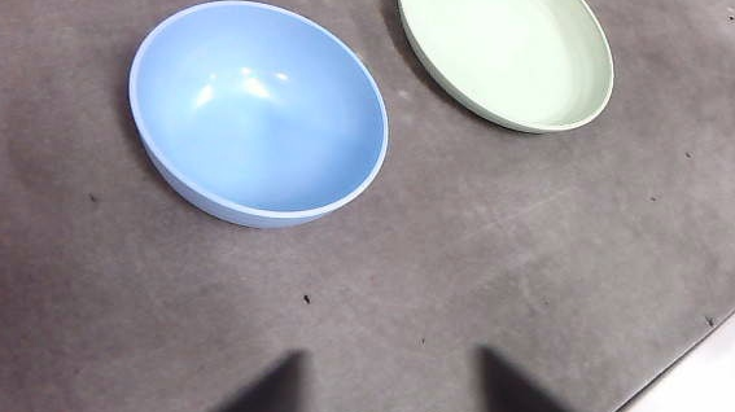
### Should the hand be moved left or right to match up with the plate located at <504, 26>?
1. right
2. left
1

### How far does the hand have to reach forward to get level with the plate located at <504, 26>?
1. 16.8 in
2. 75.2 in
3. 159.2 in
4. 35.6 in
1

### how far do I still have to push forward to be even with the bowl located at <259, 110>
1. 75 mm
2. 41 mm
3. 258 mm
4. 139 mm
3

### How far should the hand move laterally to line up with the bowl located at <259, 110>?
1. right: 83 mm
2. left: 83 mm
2

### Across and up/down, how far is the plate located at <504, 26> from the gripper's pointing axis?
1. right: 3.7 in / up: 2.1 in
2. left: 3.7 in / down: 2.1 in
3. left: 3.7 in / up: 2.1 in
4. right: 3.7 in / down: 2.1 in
1

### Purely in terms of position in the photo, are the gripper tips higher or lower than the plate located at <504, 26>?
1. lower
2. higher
1

